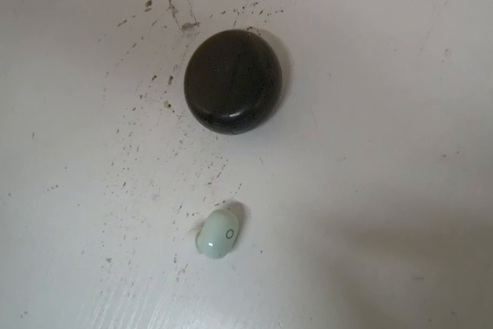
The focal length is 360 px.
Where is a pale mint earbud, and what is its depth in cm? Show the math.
Position in the image: (215, 239)
Opposite edges: (207, 255), (230, 212)
Span in the image = sqrt((230 - 207)**2 + (255 - 212)**2) = 49 px
Physical span ~ 2.1 cm
Distance = focal length * physical span / span in the image = 360 * 2.1 / 49 = 15.4 cm
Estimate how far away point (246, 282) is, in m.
0.167
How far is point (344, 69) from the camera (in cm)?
17.9
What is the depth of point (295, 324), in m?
0.159
